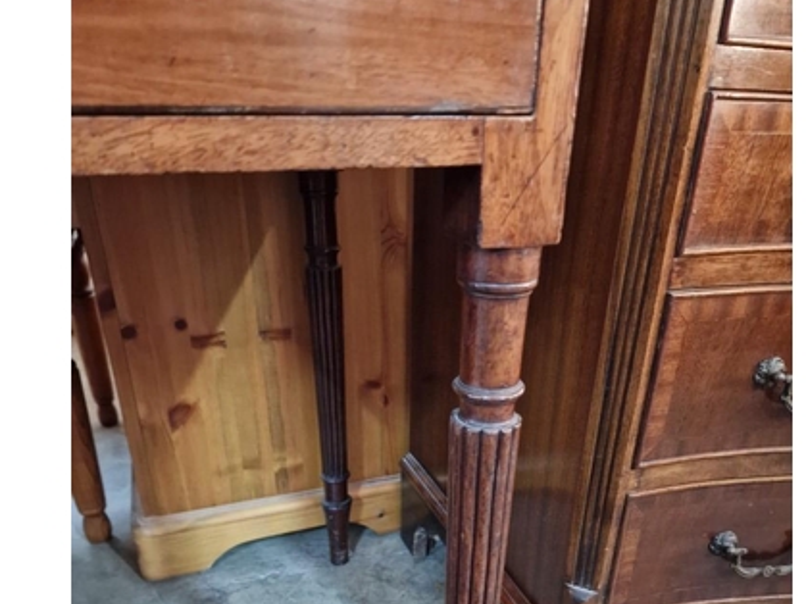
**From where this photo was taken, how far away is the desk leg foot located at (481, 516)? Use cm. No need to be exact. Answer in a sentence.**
From where the picture was taken, the desk leg foot located at (481, 516) is about 81 cm away.

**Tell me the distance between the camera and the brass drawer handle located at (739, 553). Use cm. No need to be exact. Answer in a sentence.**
From where the picture was taken, the brass drawer handle located at (739, 553) is about 99 cm away.

